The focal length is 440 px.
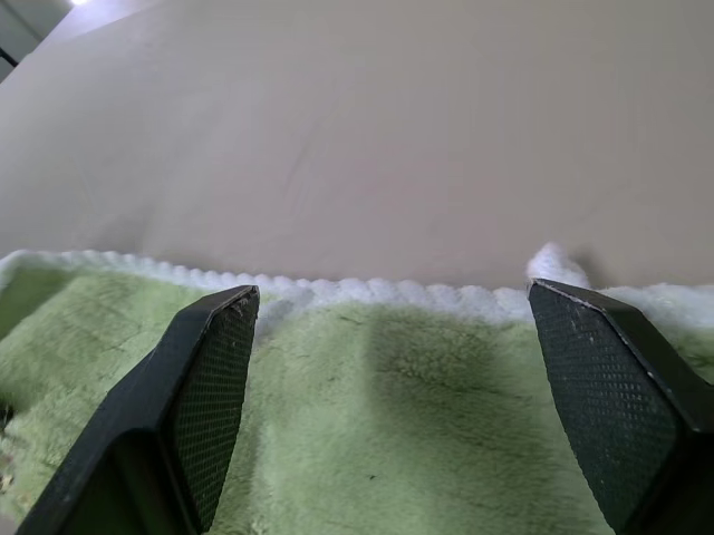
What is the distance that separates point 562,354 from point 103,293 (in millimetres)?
164

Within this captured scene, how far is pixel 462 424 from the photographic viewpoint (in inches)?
3.97

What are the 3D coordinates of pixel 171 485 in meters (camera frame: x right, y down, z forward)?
(-0.025, 0.030, 0.060)

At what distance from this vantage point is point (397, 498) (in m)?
0.097

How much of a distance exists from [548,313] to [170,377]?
7.3 cm

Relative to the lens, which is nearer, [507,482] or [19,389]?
[507,482]

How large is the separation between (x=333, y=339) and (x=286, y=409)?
0.073 ft

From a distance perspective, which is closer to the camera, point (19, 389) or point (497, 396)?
point (497, 396)

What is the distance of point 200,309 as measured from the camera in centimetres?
7.8

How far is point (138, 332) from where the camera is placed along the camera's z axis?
15.6 cm

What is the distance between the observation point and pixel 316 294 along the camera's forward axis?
13.6 centimetres

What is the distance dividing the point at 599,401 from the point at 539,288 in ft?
0.092

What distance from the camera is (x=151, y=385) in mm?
61

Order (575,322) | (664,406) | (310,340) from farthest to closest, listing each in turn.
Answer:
1. (310,340)
2. (575,322)
3. (664,406)

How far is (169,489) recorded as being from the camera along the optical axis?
6.1 cm

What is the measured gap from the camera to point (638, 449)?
6.3 centimetres

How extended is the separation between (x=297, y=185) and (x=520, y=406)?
138 mm

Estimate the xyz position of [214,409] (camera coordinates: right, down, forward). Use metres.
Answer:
(-0.022, 0.023, 0.072)

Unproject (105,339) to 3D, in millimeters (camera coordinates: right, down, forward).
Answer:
(-87, 26, 156)

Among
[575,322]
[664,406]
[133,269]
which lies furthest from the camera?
[133,269]

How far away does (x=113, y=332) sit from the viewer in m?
0.157

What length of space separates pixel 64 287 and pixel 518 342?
0.618 feet

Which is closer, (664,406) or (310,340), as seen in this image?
(664,406)
